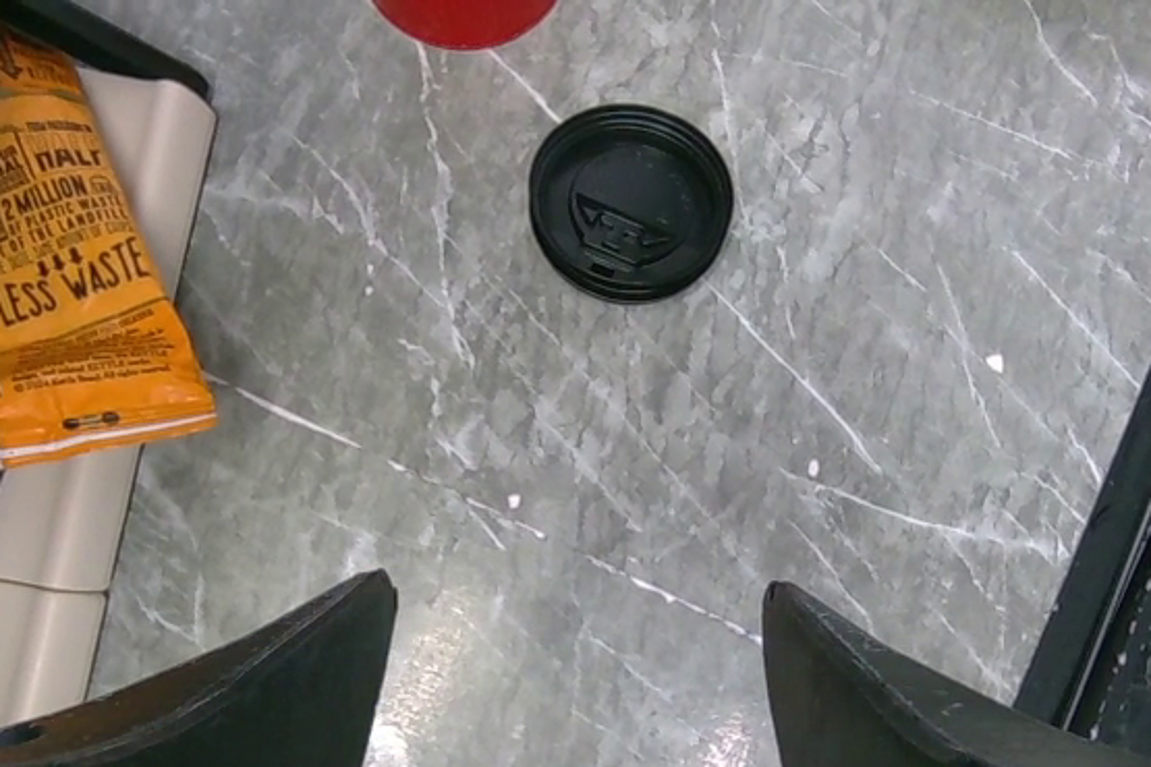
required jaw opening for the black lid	9.1 centimetres.
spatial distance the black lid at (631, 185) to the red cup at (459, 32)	11.4 centimetres.
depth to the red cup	38.7 centimetres.
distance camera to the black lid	37.6 centimetres.
